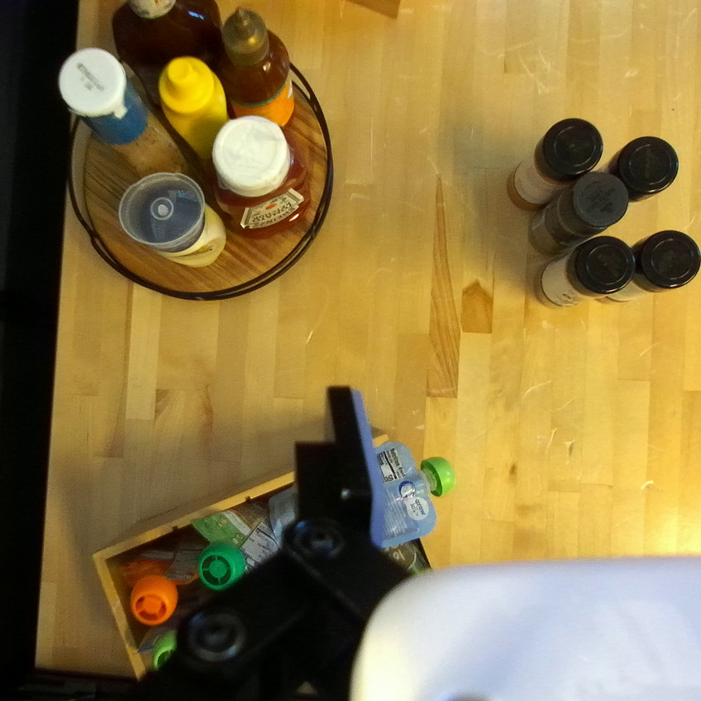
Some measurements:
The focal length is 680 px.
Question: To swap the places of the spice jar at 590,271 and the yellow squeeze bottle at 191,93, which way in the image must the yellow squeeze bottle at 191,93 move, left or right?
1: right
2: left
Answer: 1

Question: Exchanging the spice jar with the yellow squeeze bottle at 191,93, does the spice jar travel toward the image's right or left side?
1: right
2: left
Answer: 2

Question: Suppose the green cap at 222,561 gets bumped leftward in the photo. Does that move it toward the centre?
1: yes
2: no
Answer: 2

